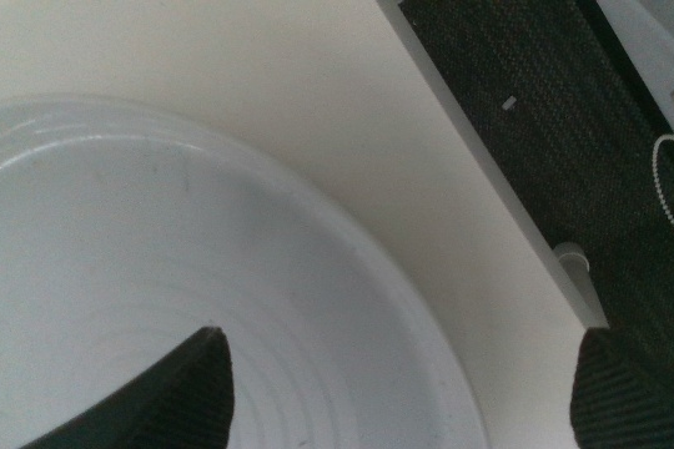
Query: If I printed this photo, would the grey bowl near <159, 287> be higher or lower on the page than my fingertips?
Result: higher
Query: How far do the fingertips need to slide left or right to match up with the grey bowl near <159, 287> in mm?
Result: left: 66
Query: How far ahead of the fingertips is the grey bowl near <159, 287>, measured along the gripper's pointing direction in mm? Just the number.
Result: 41
